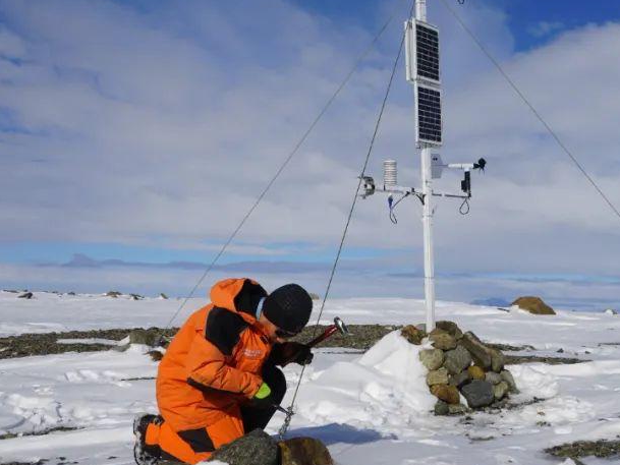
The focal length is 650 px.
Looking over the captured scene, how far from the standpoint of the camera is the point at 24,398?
421 inches

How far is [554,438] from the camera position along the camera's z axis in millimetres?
7502

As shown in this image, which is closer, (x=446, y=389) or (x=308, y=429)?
(x=308, y=429)

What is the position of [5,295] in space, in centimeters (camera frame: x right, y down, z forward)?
(-1678, 348, 3918)

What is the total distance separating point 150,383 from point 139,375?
965 millimetres

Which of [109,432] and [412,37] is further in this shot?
[412,37]

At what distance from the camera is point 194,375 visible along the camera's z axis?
5.21m

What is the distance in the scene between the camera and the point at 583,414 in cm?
885

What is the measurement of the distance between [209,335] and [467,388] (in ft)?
20.3

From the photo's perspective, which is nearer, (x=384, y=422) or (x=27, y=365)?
(x=384, y=422)

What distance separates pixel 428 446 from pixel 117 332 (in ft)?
52.6

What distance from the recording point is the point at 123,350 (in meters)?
16.0

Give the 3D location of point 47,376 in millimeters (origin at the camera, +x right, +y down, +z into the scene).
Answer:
(-4756, 2648, 12826)

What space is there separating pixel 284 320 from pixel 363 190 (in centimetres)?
771

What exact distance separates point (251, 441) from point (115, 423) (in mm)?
5059

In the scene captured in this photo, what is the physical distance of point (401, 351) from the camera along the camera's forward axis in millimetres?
10849

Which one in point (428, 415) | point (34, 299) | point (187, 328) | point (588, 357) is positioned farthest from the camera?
point (34, 299)

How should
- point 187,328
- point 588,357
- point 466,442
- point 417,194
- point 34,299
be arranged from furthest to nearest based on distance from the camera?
point 34,299, point 588,357, point 417,194, point 466,442, point 187,328

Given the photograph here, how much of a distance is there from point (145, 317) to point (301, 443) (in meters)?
23.1

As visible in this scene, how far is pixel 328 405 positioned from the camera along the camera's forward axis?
944 centimetres

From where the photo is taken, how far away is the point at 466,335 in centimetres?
1133

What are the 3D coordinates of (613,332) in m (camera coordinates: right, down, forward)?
(11.32, 3.75, 22.91)

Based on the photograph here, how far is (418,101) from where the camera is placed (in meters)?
13.0
